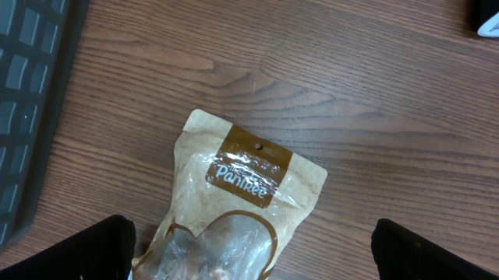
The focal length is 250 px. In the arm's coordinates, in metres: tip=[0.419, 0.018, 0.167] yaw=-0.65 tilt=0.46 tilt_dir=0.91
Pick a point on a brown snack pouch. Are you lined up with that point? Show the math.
Brown snack pouch: at (248, 185)
Going straight down, the gripper lands at: (248, 176)
Gap right in the picture ≈ 0.000 m
Gap up in the picture ≈ -0.010 m
Picture right, in the arm's axes = (cos(yaw), sin(yaw)) = (cos(-0.65), sin(-0.65)) = (0.796, -0.605)
Picture up, in the arm's axes = (-sin(yaw), cos(yaw)) = (0.605, 0.796)
Move = gap right × picture right + gap up × picture up = 0.000 × (0.796, -0.605) + (-0.010) × (0.605, 0.796) = (-0.006, -0.008) m
Goal = tip + move = (0.419, 0.018) + (-0.006, -0.008) = (0.413, 0.010) m
Length of the move = √((-0.006)² + (-0.008)²) = 0.010 m
Lined up (within 0.02 m)? 0.010 < 0.02, so yes
